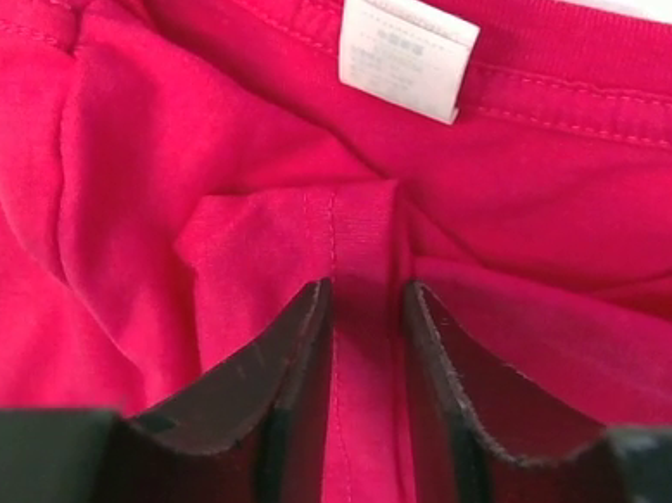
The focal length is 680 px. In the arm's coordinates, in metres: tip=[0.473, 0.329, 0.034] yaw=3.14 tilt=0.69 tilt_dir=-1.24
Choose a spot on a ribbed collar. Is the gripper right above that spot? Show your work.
Ribbed collar: at (634, 89)
Going straight down, the gripper lands at: (365, 292)
Offset right in the image ≈ 0.053 m
Offset up in the image ≈ 0.044 m
Image right, in the arm's axes = (cos(yaw), sin(yaw)) = (cos(3.14), sin(3.14)) = (-1.000, 0.002)
Image up, in the arm's axes = (-sin(yaw), cos(yaw)) = (-0.002, -1.000)
Move = offset right · image right + offset up · image up = 0.053 · (-1.000, 0.002) + 0.044 · (-0.002, -1.000) = (-0.053, -0.044) m
Goal = tip + move = (0.473, 0.329) + (-0.053, -0.044) = (0.420, 0.285) m
Distance to move = √((-0.053)² + (-0.044)²) = 0.069 m
Lined up (within 0.02 m)? 0.069 ≥ 0.02, so no
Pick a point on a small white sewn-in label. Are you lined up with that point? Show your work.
Small white sewn-in label: at (405, 45)
Going straight down, the gripper lands at: (365, 292)
Offset right in the image ≈ 0.010 m
Offset up in the image ≈ 0.053 m
Image right, in the arm's axes = (cos(yaw), sin(yaw)) = (cos(3.14), sin(3.14)) = (-1.000, 0.002)
Image up, in the arm's axes = (-sin(yaw), cos(yaw)) = (-0.002, -1.000)
Move = offset right · image right + offset up · image up = 0.010 · (-1.000, 0.002) + 0.053 · (-0.002, -1.000) = (-0.010, -0.053) m
Goal = tip + move = (0.473, 0.329) + (-0.010, -0.053) = (0.463, 0.276) m
Distance to move = √((-0.010)² + (-0.053)²) = 0.054 m
Lined up (within 0.02 m)? 0.054 ≥ 0.02, so no
